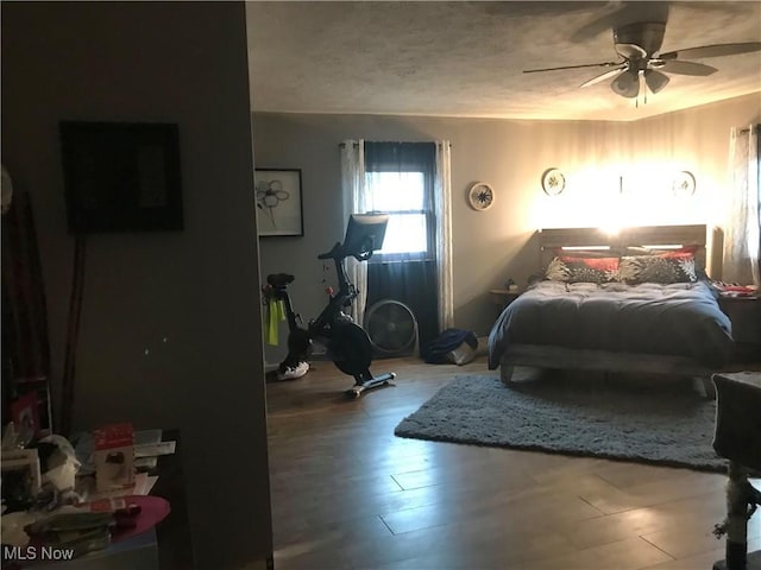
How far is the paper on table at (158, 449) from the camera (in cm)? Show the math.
Endpoints: (134, 452), (176, 446)
Physical span ≈ 13.2 cm
Span in pixels = √((176 − 134)² + (452 − 446)²) = 42 px
Focal length ≈ 600 px
Distance from the camera = focal length × physical span ÷ span in pixels = 600 × 13.2 ÷ 42 = 188.6 cm
